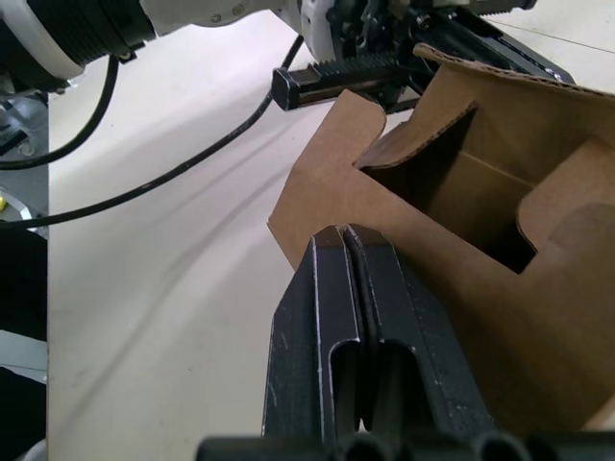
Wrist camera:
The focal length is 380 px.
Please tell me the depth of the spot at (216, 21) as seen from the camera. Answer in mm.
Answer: Approx. 194 mm
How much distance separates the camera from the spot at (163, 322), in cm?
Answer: Approx. 21.9 cm
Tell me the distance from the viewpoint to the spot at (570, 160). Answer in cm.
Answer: Approx. 8.5 cm
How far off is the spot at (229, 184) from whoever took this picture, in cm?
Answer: Approx. 27.5 cm
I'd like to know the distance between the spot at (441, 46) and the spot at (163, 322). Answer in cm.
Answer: Approx. 19.7 cm
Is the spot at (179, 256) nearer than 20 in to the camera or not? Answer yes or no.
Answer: Yes
